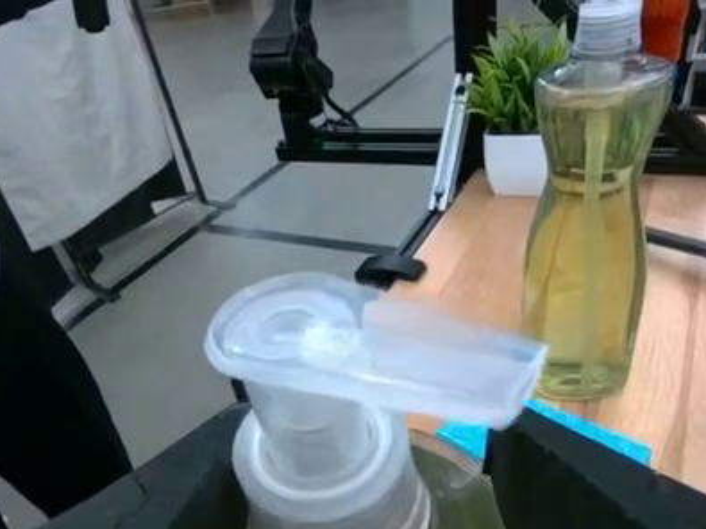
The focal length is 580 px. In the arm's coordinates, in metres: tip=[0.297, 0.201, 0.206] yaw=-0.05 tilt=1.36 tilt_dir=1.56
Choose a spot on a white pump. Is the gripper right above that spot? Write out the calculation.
White pump: pixel (349, 358)
Spot straight below the gripper: (365, 420)
Error right in the picture: about -0.001 m
Error up in the picture: about -0.009 m, after correcting for the viewing angle (in raw pixels, the point is above the landing spot)
Picture right, in the arm's axes = (cos(yaw), sin(yaw)) = (cos(-0.05), sin(-0.05)) = (0.999, -0.050)
Picture up, in the arm's axes = (-sin(yaw), cos(yaw)) = (0.050, 0.999)
Move = error right * picture right + error up * picture up = -0.001 * (0.999, -0.050) + (-0.009) * (0.050, 0.999) = (-0.001, -0.009) m
New position = tip + move = (0.297, 0.201) + (-0.001, -0.009) = (0.296, 0.192) m
Distance to move = sqrt((-0.001)^2 + (-0.009)^2) = 0.009 m
Lined up (within 0.02 m)? 0.009 < 0.02, so yes
